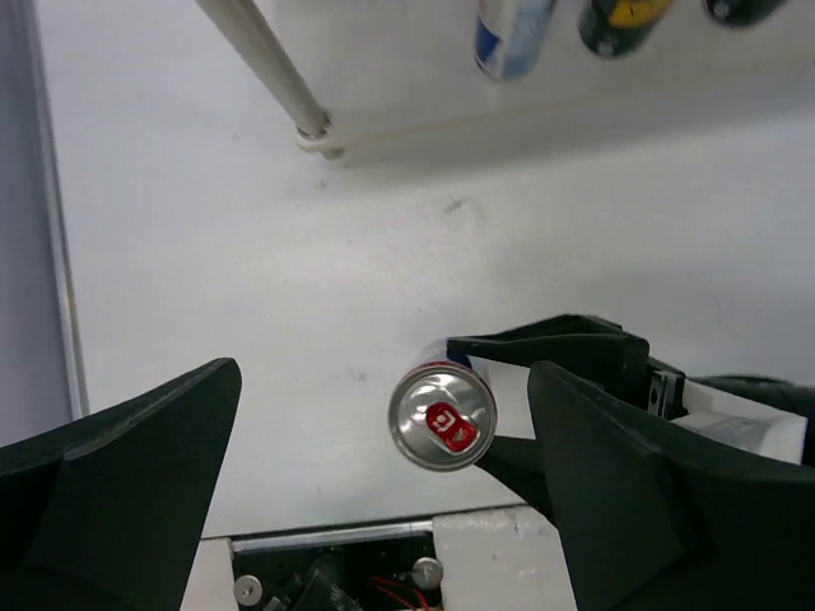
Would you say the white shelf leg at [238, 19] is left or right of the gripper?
Left.
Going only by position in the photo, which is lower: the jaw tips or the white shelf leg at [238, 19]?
The jaw tips.
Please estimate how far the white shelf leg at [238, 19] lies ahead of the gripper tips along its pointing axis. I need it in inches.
7.7 inches.
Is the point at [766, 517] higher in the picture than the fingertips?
No.
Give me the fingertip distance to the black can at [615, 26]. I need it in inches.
13.4 inches.
